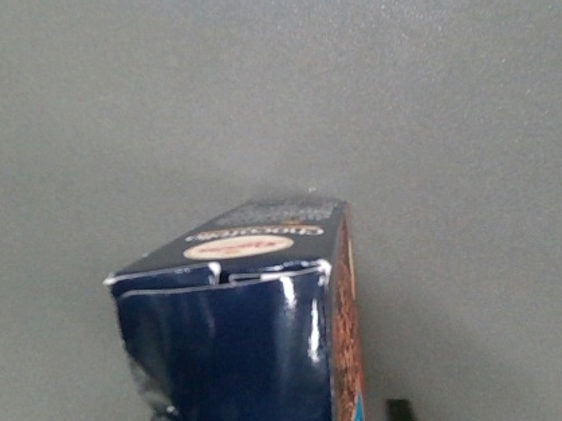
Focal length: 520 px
Is there a cookie box in view? Answer: Yes
